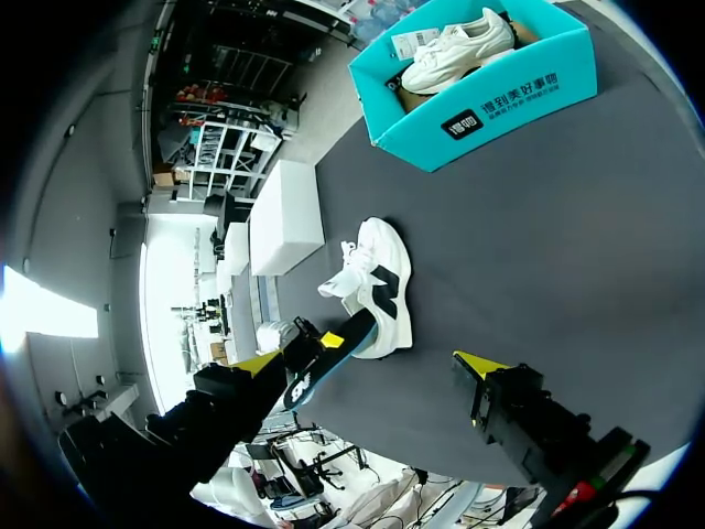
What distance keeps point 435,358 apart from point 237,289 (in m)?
2.005

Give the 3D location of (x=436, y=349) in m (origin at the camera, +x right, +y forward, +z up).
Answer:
(0.130, 0.416, -0.152)

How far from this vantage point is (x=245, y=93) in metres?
2.463

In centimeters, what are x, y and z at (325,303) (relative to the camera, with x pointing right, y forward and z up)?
(-13.6, 70.7, -10.1)

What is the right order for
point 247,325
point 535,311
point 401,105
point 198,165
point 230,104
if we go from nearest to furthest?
point 535,311
point 401,105
point 247,325
point 230,104
point 198,165

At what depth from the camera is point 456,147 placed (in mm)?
339

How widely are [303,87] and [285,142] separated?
1.018 meters

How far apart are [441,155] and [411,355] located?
0.398 metres

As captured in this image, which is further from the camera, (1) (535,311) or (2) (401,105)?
(2) (401,105)

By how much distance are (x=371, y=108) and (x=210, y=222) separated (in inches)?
198.24

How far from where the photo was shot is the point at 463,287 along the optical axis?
0.378m

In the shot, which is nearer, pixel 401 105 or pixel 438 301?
pixel 438 301

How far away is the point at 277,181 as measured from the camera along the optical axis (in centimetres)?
66.6

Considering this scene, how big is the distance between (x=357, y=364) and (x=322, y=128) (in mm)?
2553

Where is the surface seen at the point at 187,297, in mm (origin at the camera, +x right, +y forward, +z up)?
(-3523, 3463, -500)

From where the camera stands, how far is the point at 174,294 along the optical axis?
3285mm

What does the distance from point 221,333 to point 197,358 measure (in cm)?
167.1

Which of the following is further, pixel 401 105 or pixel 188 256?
pixel 188 256

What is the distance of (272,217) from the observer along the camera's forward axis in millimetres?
679

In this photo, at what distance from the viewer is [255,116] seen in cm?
241.0

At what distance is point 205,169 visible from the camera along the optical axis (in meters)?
2.944

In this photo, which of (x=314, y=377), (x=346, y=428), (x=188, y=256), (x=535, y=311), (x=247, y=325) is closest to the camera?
(x=535, y=311)

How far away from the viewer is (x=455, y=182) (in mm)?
381
